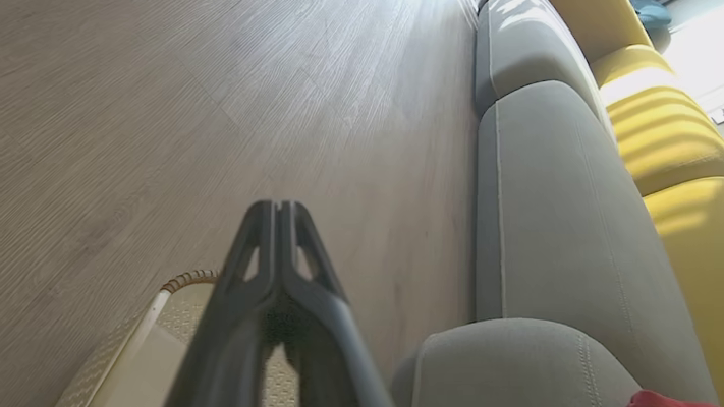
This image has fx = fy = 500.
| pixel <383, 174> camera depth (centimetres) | 117 |
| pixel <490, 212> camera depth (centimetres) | 141 |
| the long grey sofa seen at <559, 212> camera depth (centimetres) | 124 |
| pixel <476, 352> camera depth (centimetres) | 72 |
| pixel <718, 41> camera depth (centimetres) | 296 |
